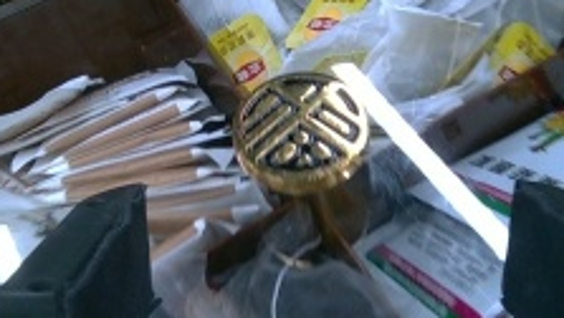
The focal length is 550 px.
Q1. What is the distance between the round gold knob at [302, 129] and the surface at [426, 107], measured point to point? In centimetres, please.
A1. 5.7

Q2. What is the distance between the surface at [302, 127] and the surface at [266, 114], measured point to point? In centimetres, please.
A2. 1.0

Q3. What is the distance between the surface at [216, 246] and the surface at [261, 147], measured point to point? In centimetres, please.
A3. 3.6

Q4. What is the distance between the surface at [370, 268] and the surface at [499, 145], measured point to point? In centimetres, please.
A4. 6.2

Q5. Is the surface at [302, 127] more in the foreground than the surface at [370, 268]? True or false?
A5. true

Q6. Report the depth value at the round gold knob at [302, 129]. In centimetres, please.
A6. 13.1

Q7. depth check: the surface at [426, 107] vs the surface at [266, 114], which is farther
A7. surface at [426, 107]

Q8. What's the range from the camera to the surface at [261, 147]? In centimetres, please.
A8. 12.9

